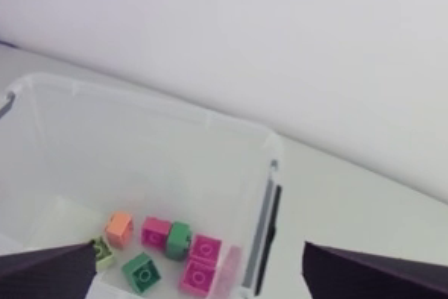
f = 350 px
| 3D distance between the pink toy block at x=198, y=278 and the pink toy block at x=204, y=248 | 0.04m |
